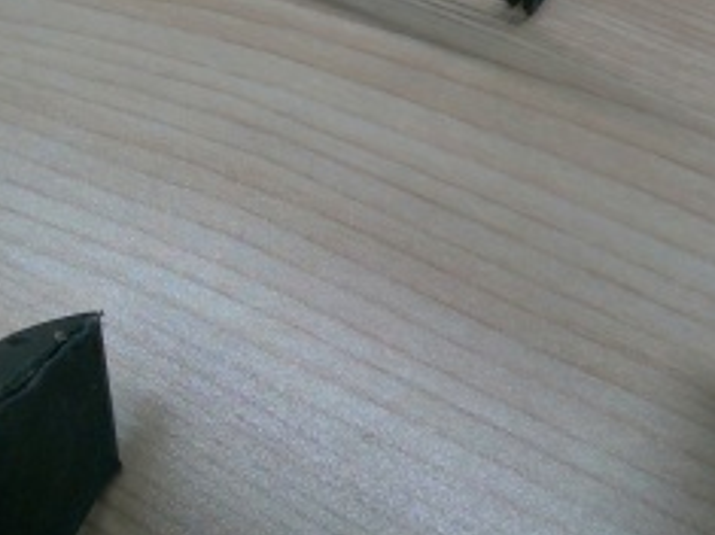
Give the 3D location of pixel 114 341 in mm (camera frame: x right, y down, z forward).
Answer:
(-51, 16, 140)

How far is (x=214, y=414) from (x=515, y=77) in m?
0.114

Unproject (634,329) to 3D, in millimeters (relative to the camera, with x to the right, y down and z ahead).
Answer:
(59, 13, 139)

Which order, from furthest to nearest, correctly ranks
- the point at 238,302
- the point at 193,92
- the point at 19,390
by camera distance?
1. the point at 193,92
2. the point at 238,302
3. the point at 19,390

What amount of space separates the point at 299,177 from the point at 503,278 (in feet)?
0.175

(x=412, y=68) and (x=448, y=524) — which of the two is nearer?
(x=448, y=524)

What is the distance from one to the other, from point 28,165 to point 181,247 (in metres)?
0.046

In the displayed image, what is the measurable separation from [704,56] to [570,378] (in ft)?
0.340

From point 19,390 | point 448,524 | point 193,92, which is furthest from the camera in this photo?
point 193,92

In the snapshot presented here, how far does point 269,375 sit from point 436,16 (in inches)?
4.40

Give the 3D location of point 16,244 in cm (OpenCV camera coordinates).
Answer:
(-7.7, -0.5, 15.1)

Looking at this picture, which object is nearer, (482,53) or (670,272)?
(670,272)

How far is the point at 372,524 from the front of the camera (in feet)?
0.397

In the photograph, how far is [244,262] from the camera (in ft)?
0.486

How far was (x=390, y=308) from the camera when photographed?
0.467 ft

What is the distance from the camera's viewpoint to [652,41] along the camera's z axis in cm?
18.1

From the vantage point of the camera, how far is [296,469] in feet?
0.414

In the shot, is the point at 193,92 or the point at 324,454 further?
the point at 193,92

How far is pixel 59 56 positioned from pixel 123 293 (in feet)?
0.250

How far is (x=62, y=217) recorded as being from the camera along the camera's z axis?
15.5 centimetres

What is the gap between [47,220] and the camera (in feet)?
0.506

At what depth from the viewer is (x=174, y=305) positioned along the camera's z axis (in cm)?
14.3

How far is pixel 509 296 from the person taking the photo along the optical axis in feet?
0.471
